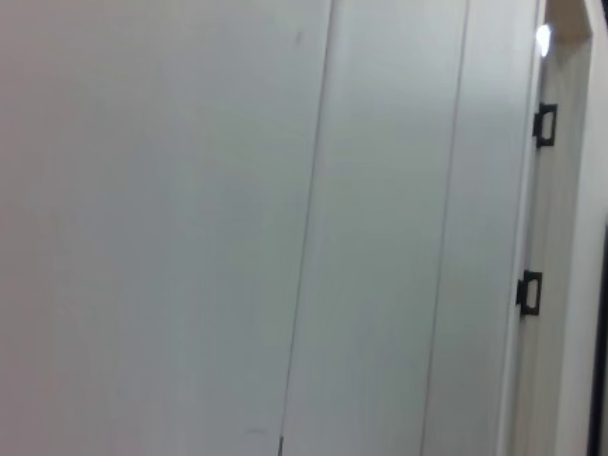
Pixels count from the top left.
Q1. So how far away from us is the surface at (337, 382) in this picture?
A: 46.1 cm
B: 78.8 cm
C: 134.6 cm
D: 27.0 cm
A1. B

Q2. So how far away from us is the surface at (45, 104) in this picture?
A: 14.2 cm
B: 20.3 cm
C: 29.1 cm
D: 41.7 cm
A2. D

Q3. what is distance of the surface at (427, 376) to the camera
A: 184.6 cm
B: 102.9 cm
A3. B

